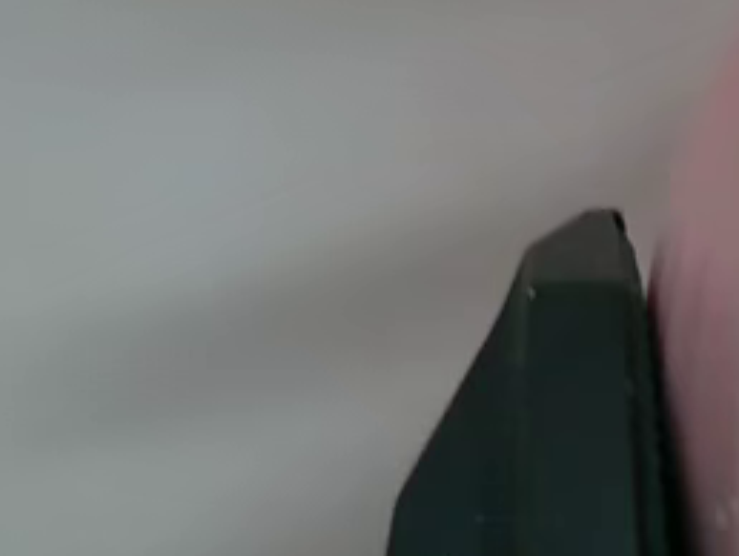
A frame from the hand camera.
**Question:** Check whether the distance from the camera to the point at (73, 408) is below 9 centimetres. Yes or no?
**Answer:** No

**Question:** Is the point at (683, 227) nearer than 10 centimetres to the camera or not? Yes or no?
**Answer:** Yes

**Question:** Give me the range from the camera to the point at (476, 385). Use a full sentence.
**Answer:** The camera is separated from the point at (476, 385) by 7.0 centimetres.

